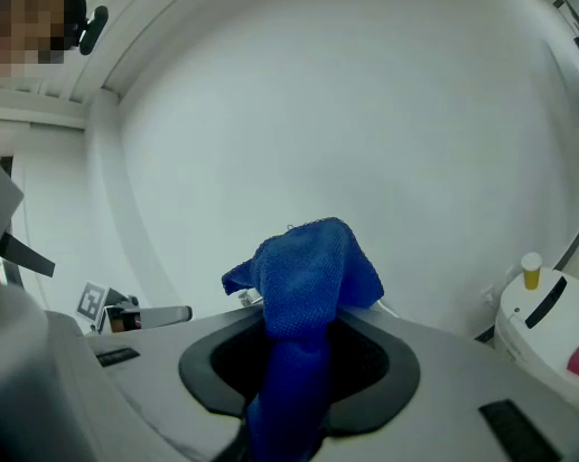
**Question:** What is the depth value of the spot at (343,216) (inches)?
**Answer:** Close to 33.4 in.

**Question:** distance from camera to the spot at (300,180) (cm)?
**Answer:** It's about 87.3 cm away.

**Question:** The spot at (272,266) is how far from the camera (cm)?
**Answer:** The depth is 9.7 cm.

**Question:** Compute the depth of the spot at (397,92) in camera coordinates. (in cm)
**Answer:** Its depth is about 65.5 cm.

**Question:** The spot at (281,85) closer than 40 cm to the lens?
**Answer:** No

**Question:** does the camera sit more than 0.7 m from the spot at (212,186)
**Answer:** Yes

